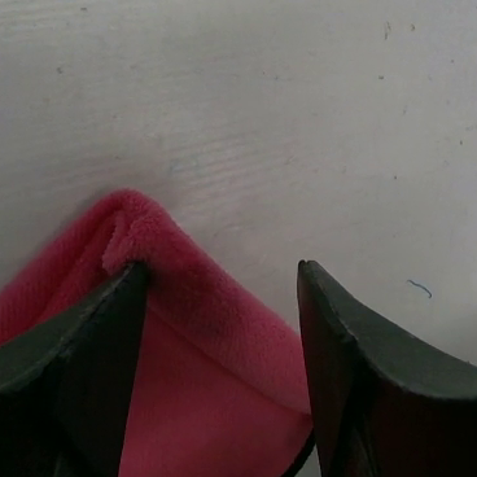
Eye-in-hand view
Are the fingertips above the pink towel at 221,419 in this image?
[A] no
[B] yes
[B]
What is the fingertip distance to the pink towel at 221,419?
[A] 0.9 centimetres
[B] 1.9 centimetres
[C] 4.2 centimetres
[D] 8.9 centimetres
[D]
